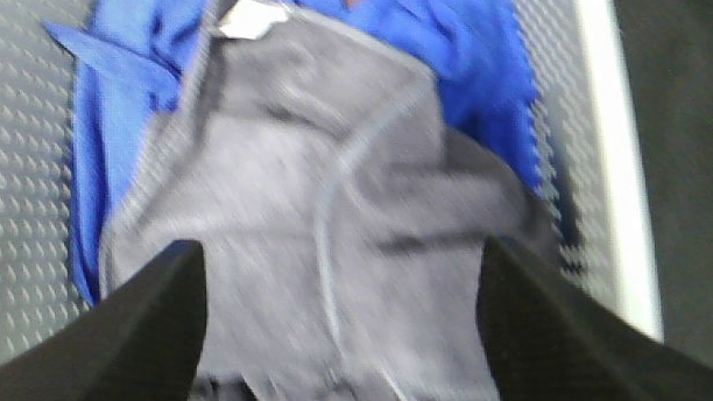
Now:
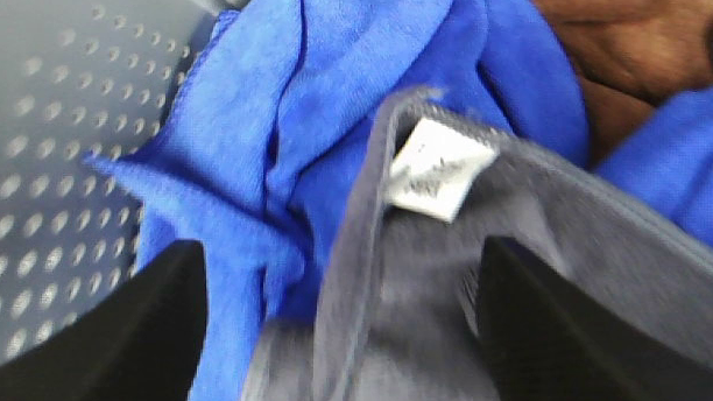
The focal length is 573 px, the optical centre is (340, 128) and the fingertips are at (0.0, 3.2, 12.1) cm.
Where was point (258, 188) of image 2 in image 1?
[148, 45]
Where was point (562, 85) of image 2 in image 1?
out of view
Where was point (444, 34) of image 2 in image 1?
out of view
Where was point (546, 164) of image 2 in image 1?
[310, 18]
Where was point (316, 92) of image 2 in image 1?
out of view
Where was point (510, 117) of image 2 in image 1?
[297, 2]
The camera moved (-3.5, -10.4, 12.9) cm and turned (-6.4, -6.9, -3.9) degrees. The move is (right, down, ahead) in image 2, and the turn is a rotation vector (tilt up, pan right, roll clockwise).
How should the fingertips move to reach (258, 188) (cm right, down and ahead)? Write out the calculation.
Same point in image 1: (148, 45)
Lens distortion: small
Without the rotation = (148, 45) rotated by (6.4, 6.9, 3.9) degrees = (227, -29)
Disparity in y = -29 − 188 = -217 px
Pixels from centre = -29 − 128 = -157 px
Depth = (focal length × move down − pixels from centre × move ahead) ÷ disparity = (573 × (-10.4) − (-157) × 12.9) ÷ (-217) = (-5959.2 − (-2025.3)) ÷ (-217) = -3933.9 ÷ (-217) = 18.1 cm
Right of the camera = (x − centre x) × depth ÷ focal length = (258 − 340) × 18.1 ÷ 573 = -2.6 cm
Down from the camera = (y − centre y) × depth ÷ focal length = (188 − 128) × 18.1 ÷ 573 = 1.9 cm
From the fingertips = (right, down, depth) − fingertips = (-2.6, 1.9, 18.1) − (0.0, 3.2, 12.1) = (-2.6, -1.3, 6.0) cm
Would the fingertips close on that exact spot? no
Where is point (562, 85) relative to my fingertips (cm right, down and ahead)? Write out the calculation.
Same point in image 1: out of view, so can't triangulate
Estimated depth ≈ 19.2 cm
Right of the camera = (x − centre x) × depth ÷ focal length = (562 − 340) × 19.2 ÷ 573 = 7.4 cm
Down from the camera = (y − centre y) × depth ÷ focal length = (85 − 128) × 19.2 ÷ 573 = -1.4 cm
From the fingertips = (right, down, depth) − fingertips = (7.4, -1.4, 19.2) − (0.0, 3.2, 12.1) = (7.4, -4.6, 7.1) cm
Would the fingertips close on that exact spot? no
